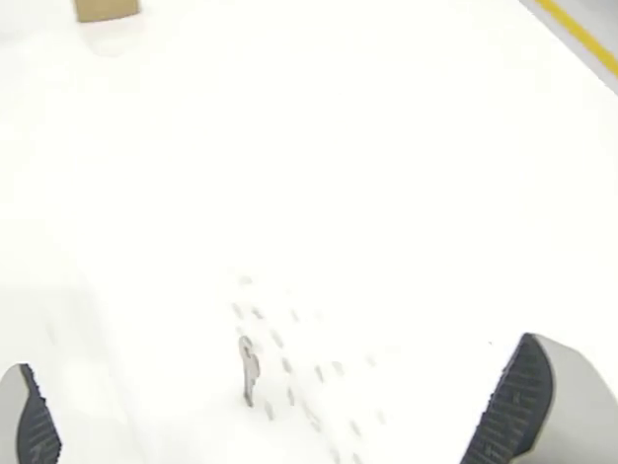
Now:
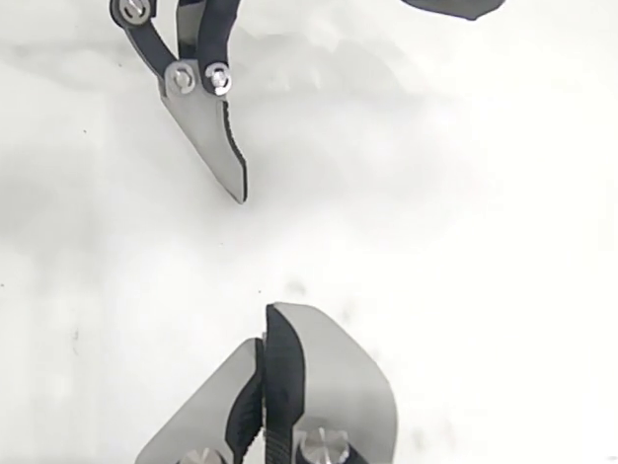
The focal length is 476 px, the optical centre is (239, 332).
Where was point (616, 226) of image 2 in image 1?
[433, 142]
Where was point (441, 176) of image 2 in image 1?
[292, 146]
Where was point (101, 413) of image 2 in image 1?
[87, 376]
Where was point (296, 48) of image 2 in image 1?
[158, 93]
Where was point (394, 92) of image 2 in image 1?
[239, 101]
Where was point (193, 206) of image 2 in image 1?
[114, 217]
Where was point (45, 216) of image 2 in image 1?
[4, 255]
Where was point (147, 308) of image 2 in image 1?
[101, 294]
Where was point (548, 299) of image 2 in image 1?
[398, 204]
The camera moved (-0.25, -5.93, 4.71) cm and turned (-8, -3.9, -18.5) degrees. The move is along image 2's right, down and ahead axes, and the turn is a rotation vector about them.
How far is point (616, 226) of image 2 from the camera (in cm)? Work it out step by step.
In image 1: (433, 142)
Lens distortion: too large to triangulate
Depth by eye ≈ 22.2 cm
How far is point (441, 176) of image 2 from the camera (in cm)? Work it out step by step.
In image 1: (292, 146)
Lens distortion: small
Without the rotation = (292, 146) rotated by (8, 3.9, 18.5) degrees = (401, 97)
Parallax in y = 97 - 176 = -79 px
Pixels from centre = 97 - 332 = -235 px
Depth = (focal length * move down - pixels from centre * move ahead) / parallax = (476 * (-5.93) - (-235) * 4.71) / (-79) = (-2822.68 - (-1106.85)) / (-79) = -1715.83 / (-79) = 21.7 cm
